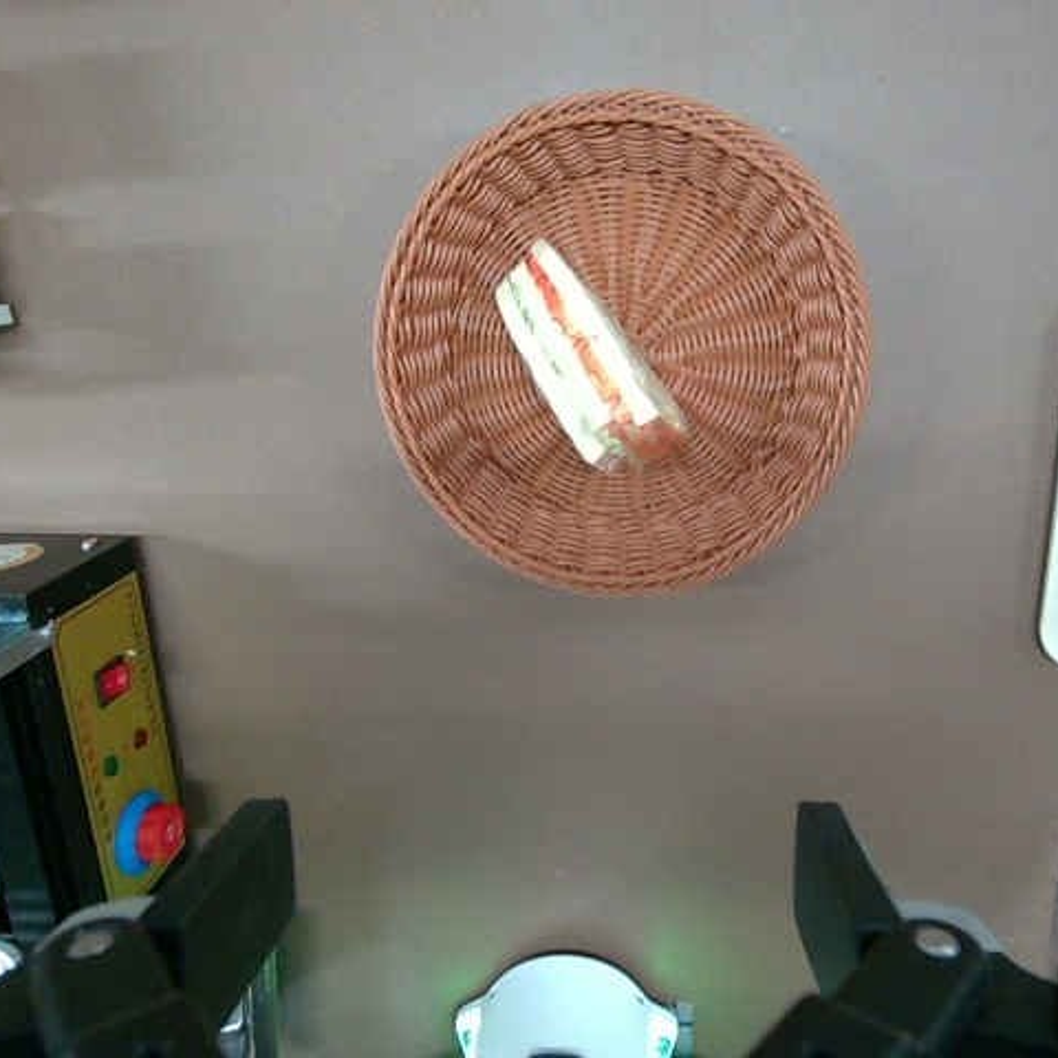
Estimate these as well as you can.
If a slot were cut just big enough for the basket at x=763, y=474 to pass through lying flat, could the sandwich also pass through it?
Yes
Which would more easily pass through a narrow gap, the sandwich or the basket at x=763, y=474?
The sandwich
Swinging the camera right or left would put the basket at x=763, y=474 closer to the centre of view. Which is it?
Right
